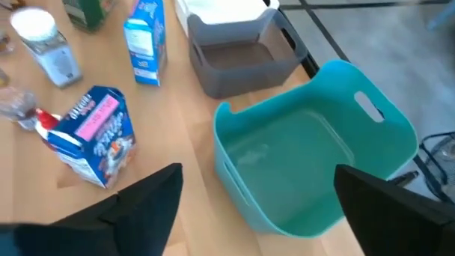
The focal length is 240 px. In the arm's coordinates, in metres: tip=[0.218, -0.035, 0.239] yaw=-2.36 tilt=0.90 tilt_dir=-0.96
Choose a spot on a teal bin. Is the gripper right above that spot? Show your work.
Teal bin: pixel (314, 165)
Where the gripper would land: (207, 241)
Offset right in the image ≈ 0.177 m
Offset up in the image ≈ 0.126 m
Image right, in the arm's axes = (cos(yaw), sin(yaw)) = (cos(-2.36), sin(-2.36)) = (-0.710, -0.704)
Image up, in the arm's axes = (-sin(yaw), cos(yaw)) = (0.704, -0.710)
Move = offset right · image right + offset up · image up = 0.177 · (-0.710, -0.704) + 0.126 · (0.704, -0.710) = (-0.037, -0.214) m
New position = tip + move = (0.218, -0.035) + (-0.037, -0.214) = (0.181, -0.249) m
Distance to move = √((-0.037)² + (-0.214)²) = 0.217 m
Lined up (within 0.02 m)? 0.217 ≥ 0.02, so no
